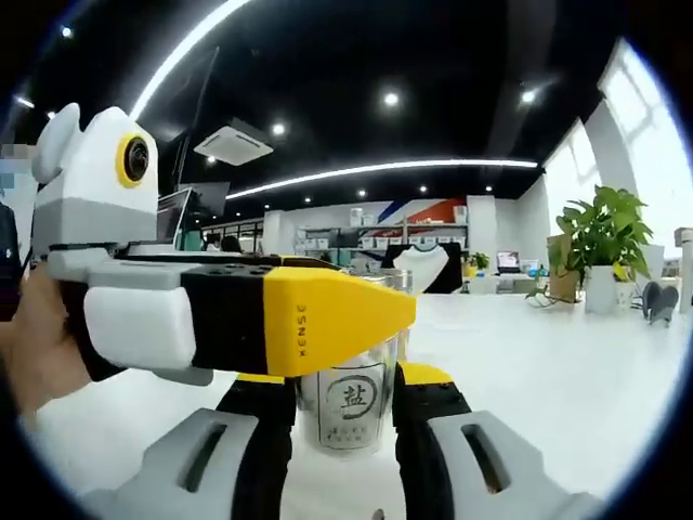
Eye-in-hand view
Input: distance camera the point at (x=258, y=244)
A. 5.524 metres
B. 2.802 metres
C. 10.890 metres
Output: A.
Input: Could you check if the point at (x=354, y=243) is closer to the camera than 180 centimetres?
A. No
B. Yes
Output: A.
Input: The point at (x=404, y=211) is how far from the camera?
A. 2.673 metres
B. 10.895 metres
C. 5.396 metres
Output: C.
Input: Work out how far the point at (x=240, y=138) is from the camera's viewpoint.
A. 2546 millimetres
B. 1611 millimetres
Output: A.
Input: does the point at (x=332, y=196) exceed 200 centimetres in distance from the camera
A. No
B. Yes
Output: B.
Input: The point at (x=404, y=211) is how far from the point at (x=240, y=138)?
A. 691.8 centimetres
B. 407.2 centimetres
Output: B.
